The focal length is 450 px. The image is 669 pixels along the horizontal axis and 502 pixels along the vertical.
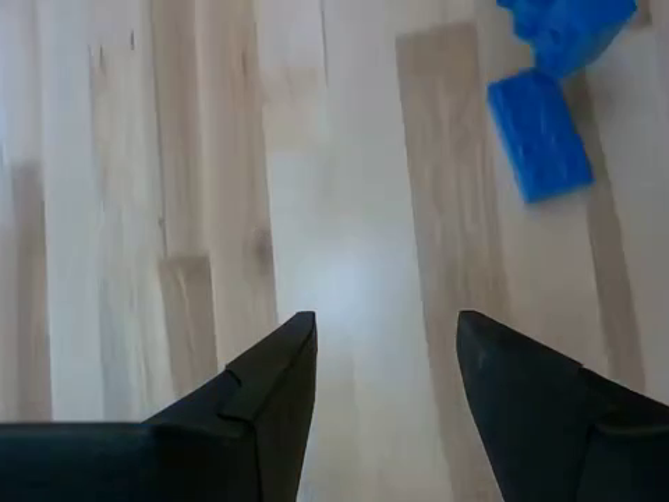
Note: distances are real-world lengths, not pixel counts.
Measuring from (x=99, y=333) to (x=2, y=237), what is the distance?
0.374 feet

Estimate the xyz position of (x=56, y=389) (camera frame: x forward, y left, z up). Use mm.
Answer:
(319, 196, -98)

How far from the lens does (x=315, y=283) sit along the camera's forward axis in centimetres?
27.3

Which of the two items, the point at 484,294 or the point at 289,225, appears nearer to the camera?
the point at 484,294

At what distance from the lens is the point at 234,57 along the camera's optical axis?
11.74 inches

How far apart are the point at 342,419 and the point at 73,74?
0.308 metres

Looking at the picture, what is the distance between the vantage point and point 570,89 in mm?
241

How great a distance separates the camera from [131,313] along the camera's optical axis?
30.7 cm

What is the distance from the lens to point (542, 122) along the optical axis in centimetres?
22.5

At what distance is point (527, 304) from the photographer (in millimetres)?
240

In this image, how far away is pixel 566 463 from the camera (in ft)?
0.204

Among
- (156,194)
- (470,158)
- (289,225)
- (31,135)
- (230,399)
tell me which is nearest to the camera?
(230,399)

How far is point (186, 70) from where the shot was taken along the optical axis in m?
0.308

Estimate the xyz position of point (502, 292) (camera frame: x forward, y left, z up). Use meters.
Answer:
(0.244, -0.092, -0.022)

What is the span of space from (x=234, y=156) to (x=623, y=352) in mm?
250

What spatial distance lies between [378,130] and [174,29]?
164 millimetres

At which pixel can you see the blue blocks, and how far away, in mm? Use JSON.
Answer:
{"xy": [540, 135], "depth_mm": 225}

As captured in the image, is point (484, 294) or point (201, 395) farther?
point (484, 294)
